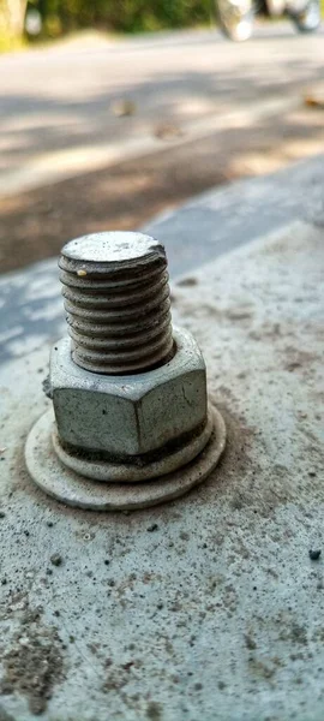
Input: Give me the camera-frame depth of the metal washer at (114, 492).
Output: 7.6 inches
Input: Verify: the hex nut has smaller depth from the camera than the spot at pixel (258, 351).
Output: Yes
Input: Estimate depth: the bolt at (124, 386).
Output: 7.4 inches
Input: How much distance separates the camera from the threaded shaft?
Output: 7.3 inches
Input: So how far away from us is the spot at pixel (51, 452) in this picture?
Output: 8.1 inches
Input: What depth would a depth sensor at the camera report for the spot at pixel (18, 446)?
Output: 8.4 inches
